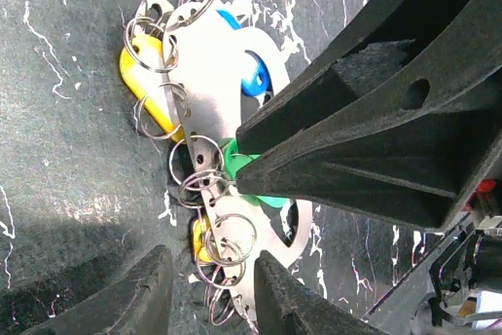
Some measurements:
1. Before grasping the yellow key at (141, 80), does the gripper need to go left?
yes
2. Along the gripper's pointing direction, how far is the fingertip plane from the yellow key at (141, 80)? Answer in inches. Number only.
2.3
